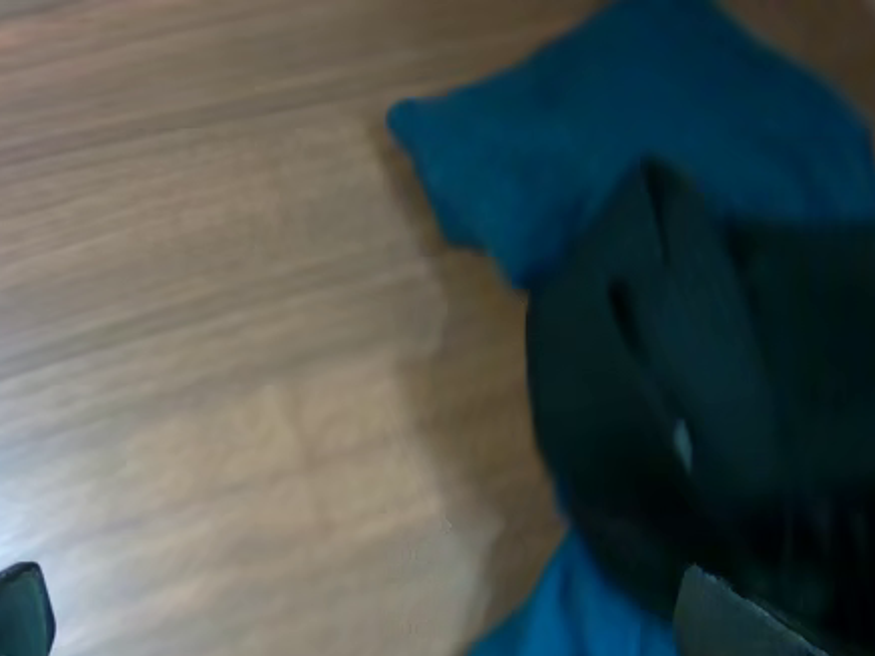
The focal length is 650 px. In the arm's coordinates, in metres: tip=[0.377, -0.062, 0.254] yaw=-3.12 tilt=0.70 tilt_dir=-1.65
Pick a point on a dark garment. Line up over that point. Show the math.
Dark garment: at (777, 394)
Where the gripper would land: (335, 553)
Gap right in the picture ≈ 0.196 m
Gap up in the picture ≈ 0.074 m
Picture right, in the arm's axes = (cos(yaw), sin(yaw)) = (cos(-3.12), sin(-3.12)) = (-1.000, -0.022)
Picture up, in the arm's axes = (-sin(yaw), cos(yaw)) = (0.022, -1.000)
Move = gap right × picture right + gap up × picture up = 0.196 × (-1.000, -0.022) + 0.074 × (0.022, -1.000) = (-0.194, -0.078) m
New position = tip + move = (0.377, -0.062) + (-0.194, -0.078) = (0.183, -0.140) m
Length of the move = √((-0.194)² + (-0.078)²) = 0.209 m
Lined up to begin with (within 0.02 m)? 0.209 ≥ 0.02, so no
